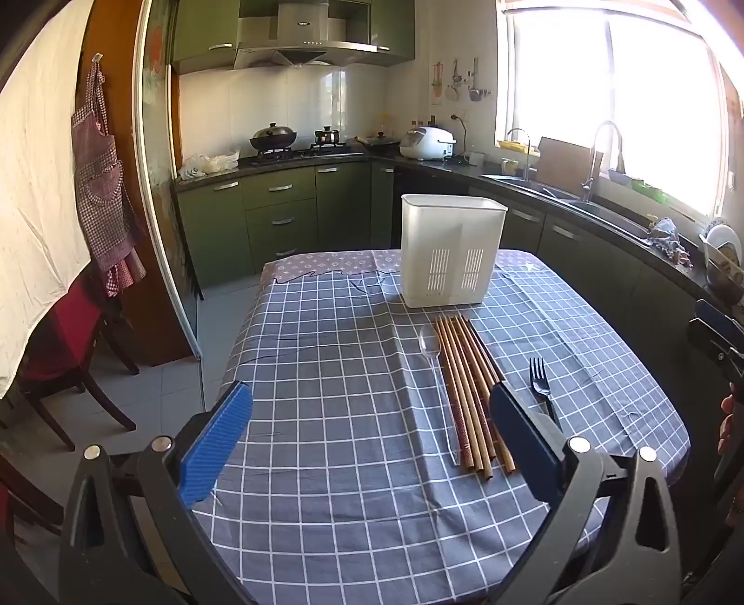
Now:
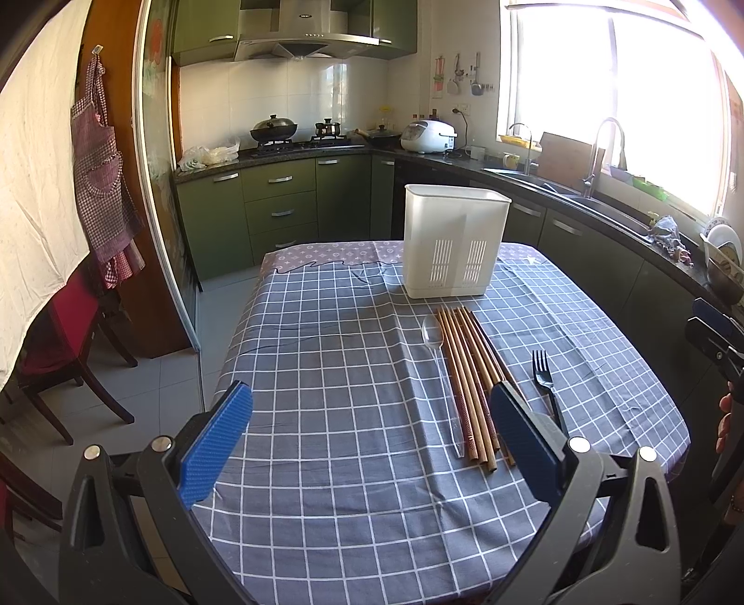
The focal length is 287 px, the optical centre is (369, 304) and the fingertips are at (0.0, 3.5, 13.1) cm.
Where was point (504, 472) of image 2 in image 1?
[500, 479]
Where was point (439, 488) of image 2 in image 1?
[435, 496]
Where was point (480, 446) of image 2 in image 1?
[476, 454]
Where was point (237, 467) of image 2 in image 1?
[237, 475]
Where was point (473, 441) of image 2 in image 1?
[469, 450]
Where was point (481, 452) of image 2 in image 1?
[478, 460]
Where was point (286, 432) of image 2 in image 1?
[285, 440]
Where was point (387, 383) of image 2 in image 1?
[384, 392]
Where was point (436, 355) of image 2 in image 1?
[433, 364]
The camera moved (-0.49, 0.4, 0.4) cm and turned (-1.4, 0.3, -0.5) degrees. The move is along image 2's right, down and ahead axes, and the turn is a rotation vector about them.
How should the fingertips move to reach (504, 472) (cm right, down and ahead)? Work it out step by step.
Same point in image 1: (500, 479)
Lens distortion: too large to triangulate
Depth by eye ≈ 20.3 cm
Right of the camera ≈ 12.0 cm
Down from the camera ≈ 14.9 cm
From the fingertips = (right, down, depth) - fingertips = (12.0, 14.9, 20.3) - (0.0, 3.5, 13.1) = (12.0, 11.4, 7.2) cm
If I closed now, would that point be between the fingertips? no
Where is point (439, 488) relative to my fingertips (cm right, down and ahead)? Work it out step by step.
Same point in image 1: (435, 496)
Lens distortion: too large to triangulate
Depth by eye ≈ 19.5 cm
Right of the camera ≈ 5.7 cm
Down from the camera ≈ 15.0 cm
From the fingertips = (right, down, depth) - fingertips = (5.7, 15.0, 19.5) - (0.0, 3.5, 13.1) = (5.7, 11.5, 6.4) cm
If I closed now, would that point be between the fingertips? no
